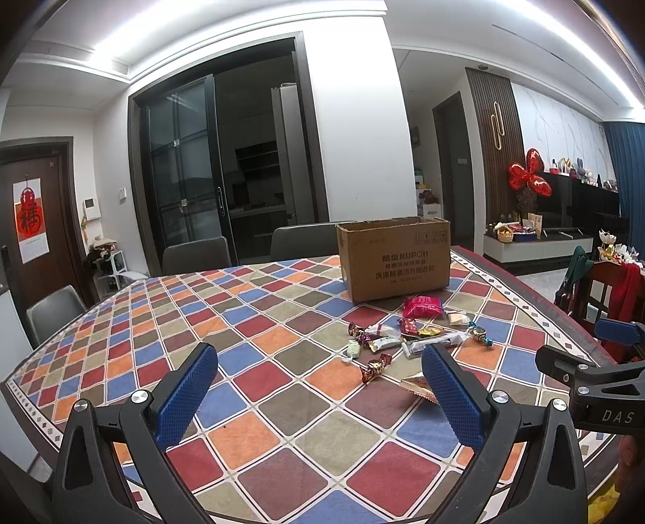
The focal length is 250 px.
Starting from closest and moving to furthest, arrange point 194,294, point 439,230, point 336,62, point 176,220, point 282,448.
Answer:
point 282,448
point 439,230
point 194,294
point 336,62
point 176,220

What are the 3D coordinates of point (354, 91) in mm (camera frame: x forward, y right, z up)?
(1258, 219, 1167)

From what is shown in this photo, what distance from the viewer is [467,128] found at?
2079 millimetres

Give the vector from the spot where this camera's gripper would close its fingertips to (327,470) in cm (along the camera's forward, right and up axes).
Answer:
(5.3, 0.8, -15.4)

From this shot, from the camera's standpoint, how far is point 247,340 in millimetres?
425

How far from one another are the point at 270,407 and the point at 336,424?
0.281 feet

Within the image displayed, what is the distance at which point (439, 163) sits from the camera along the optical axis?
3.085 metres

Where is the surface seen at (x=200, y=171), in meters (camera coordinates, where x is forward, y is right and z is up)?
(1.584, -0.889, 0.765)

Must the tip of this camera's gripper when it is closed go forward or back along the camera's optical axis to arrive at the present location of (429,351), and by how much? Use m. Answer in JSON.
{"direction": "back", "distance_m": 0.029}

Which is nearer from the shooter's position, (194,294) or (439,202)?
(194,294)

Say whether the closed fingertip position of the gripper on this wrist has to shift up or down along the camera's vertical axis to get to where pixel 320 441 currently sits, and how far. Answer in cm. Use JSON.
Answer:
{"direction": "down", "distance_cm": 14.2}

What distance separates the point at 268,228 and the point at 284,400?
11.125ft

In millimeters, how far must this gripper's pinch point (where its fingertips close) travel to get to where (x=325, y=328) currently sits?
312

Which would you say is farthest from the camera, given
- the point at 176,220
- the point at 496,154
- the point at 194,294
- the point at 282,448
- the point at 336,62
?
the point at 496,154

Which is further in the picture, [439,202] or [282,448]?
[439,202]

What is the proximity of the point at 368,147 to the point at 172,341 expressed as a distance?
146.5 centimetres

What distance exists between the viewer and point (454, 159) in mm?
2738

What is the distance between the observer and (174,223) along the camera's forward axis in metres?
1.730

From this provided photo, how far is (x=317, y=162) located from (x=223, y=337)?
130.0 centimetres

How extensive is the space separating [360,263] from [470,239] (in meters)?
2.899

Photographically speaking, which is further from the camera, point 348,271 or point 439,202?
point 439,202

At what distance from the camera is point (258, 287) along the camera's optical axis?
2.192 feet

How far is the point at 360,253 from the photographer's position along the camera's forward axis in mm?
468

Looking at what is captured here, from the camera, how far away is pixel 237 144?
3298 mm

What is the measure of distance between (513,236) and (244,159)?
365.9cm

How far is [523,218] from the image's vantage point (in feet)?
6.547

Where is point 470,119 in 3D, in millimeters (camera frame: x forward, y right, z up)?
(1941, 1644, 1682)
